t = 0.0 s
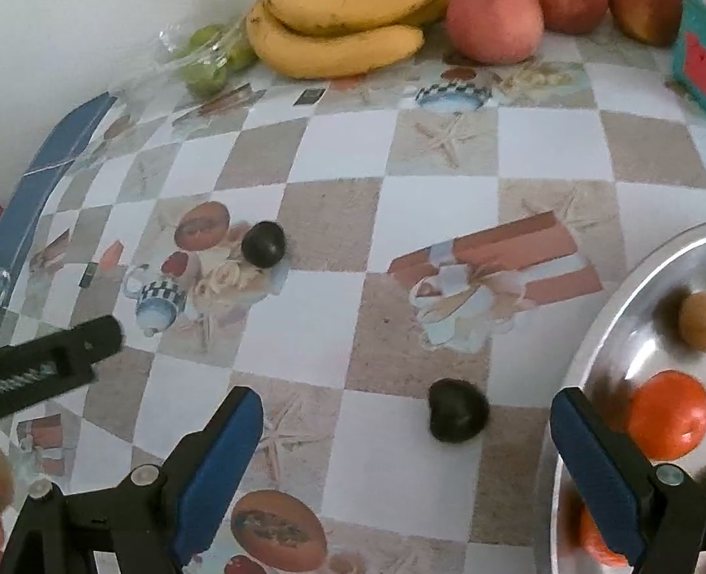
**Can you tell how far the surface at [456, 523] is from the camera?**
5.7 in.

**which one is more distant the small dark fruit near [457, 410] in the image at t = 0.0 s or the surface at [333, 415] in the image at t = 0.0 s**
The surface at [333, 415] in the image at t = 0.0 s.

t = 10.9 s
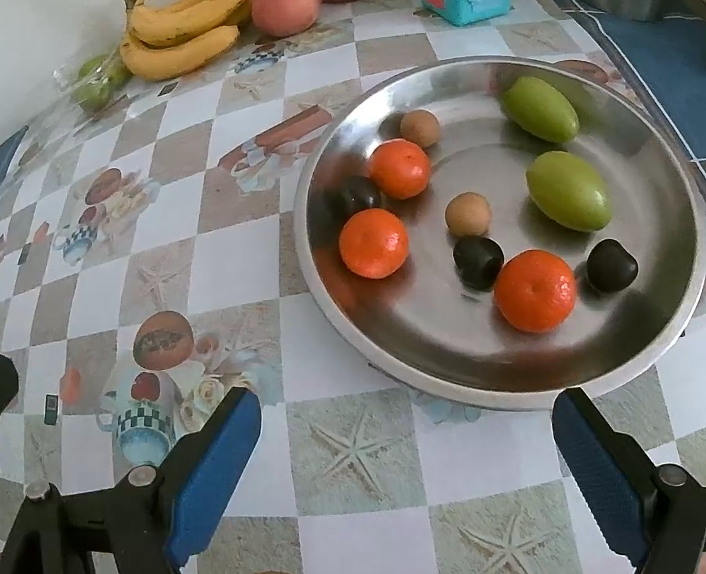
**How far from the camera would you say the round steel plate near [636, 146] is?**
7.9 in.

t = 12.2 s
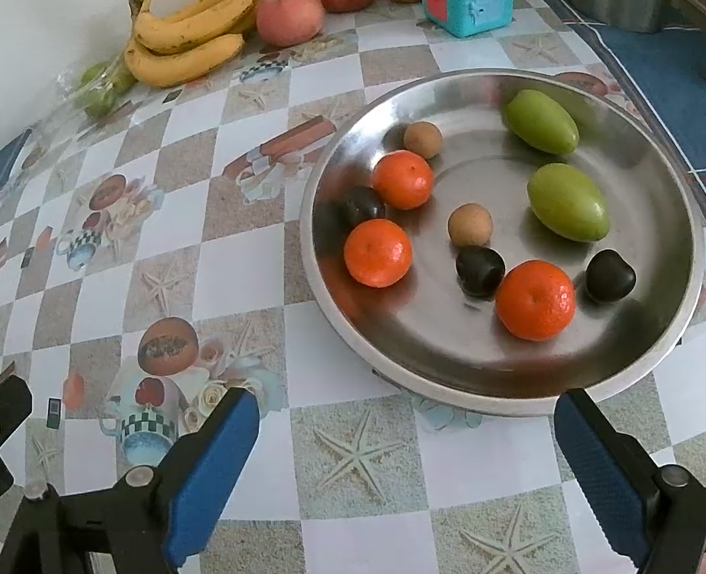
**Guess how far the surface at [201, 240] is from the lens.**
11.2 in.

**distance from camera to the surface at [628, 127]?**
8.2 in.

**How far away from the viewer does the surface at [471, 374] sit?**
7.5 in.

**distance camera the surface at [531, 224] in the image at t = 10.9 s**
8.7 in.

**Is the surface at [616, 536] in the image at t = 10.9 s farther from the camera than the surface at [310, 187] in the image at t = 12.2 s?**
No.

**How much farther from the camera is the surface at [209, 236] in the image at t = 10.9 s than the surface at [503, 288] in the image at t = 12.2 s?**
3.3 in.

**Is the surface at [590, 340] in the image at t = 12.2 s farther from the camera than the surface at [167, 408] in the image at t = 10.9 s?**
No.

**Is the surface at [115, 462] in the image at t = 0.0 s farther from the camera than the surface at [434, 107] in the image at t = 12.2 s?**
No.

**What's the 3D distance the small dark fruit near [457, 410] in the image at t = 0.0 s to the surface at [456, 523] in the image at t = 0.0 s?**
2.0 in.

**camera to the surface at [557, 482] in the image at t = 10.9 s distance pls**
6.3 in.

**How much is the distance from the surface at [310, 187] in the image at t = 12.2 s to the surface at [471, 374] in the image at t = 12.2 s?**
5.5 in.

